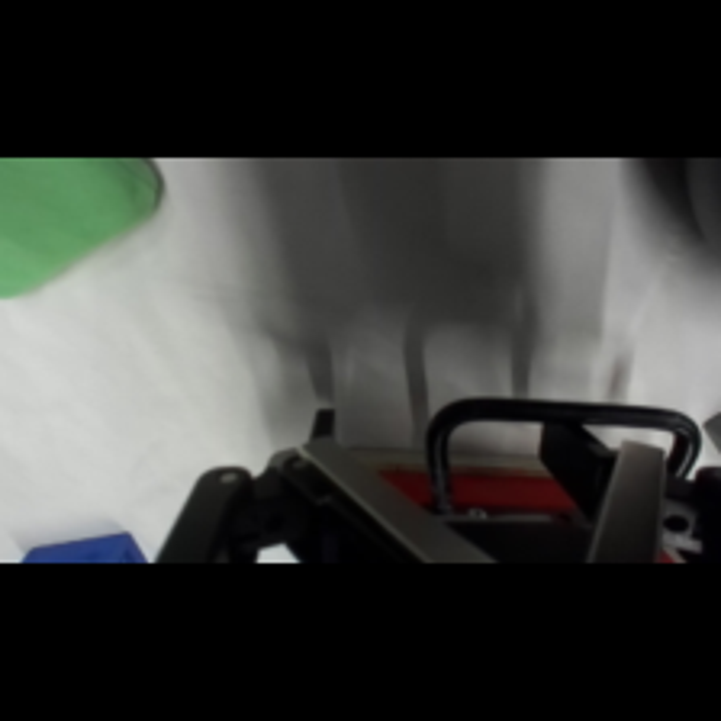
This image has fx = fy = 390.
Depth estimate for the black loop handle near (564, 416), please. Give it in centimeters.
Depth: 14.2 cm.
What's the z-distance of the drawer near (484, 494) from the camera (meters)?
The camera is 0.188 m from the drawer near (484, 494).
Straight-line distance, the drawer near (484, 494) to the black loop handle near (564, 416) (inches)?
Close to 2.6 in.
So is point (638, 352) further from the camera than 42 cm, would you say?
nope
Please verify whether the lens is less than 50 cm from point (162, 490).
yep
